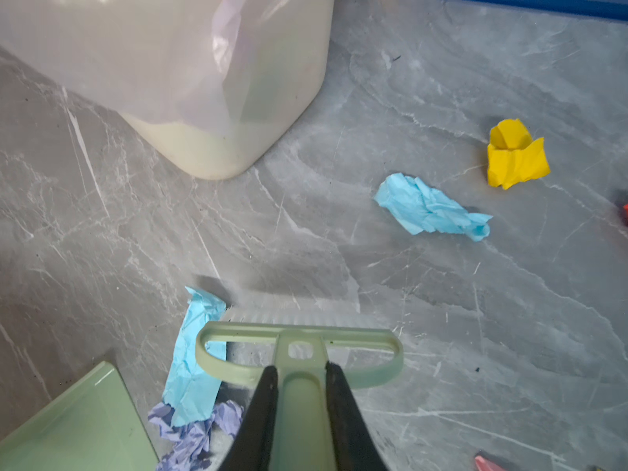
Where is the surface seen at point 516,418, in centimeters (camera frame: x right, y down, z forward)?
(14.4, 12.2, 20.0)

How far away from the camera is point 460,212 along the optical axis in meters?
0.223

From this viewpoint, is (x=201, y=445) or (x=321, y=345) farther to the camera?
(x=201, y=445)

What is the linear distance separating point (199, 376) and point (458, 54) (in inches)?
15.07

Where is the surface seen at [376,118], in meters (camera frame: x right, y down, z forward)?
(0.062, -0.111, 0.267)

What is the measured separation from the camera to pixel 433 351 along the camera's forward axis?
0.211m

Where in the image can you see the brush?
[299, 350]

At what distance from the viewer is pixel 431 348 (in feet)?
0.694

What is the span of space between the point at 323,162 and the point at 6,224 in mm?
302

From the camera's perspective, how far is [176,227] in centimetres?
23.4

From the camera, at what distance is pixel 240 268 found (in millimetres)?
225

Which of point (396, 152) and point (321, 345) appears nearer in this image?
point (321, 345)

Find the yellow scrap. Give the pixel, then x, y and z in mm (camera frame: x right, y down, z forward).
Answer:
(515, 157), at (171, -62, 231)

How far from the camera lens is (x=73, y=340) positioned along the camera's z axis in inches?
8.16

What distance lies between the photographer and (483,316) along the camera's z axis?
0.218 m

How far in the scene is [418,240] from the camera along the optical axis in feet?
0.769

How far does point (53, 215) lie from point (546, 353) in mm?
433

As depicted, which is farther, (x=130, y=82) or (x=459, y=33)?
(x=459, y=33)

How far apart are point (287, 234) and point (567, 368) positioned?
0.767 feet
